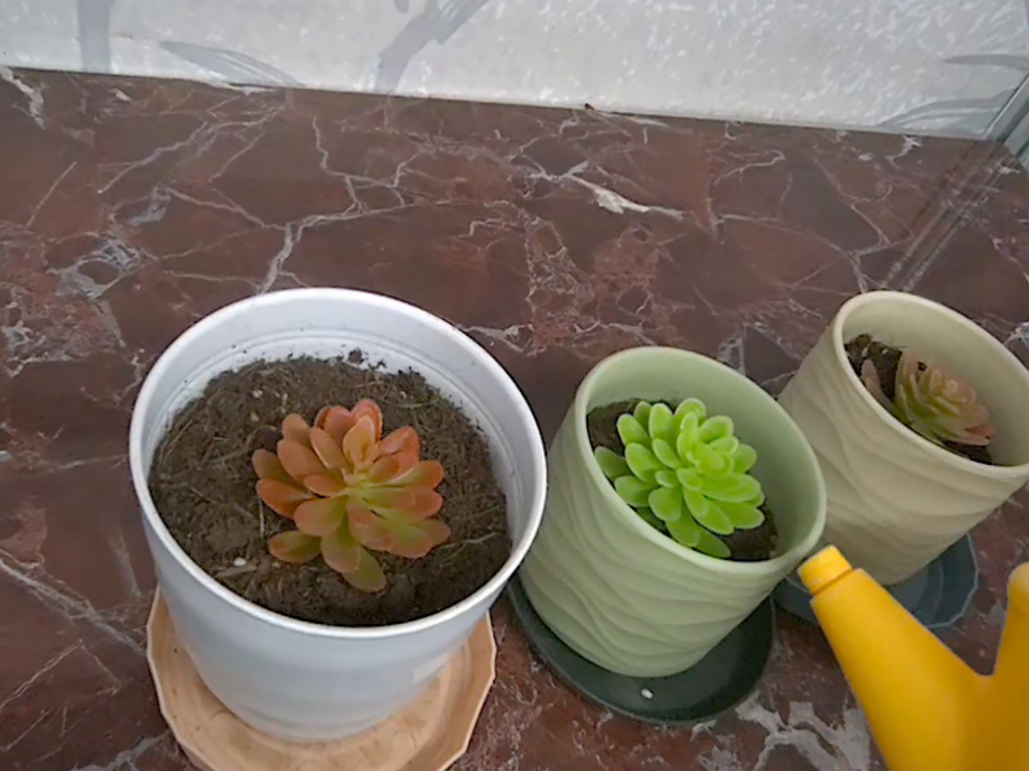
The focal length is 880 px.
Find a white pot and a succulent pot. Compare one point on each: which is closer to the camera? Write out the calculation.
White pot: at (304, 679), depth ≈ 25.4 cm
Succulent pot: at (642, 602), depth ≈ 33.2 cm
Depths: 25.4 < 33.2
Answer: white pot
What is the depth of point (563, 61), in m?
0.676
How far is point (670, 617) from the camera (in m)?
0.334
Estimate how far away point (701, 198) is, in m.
0.627
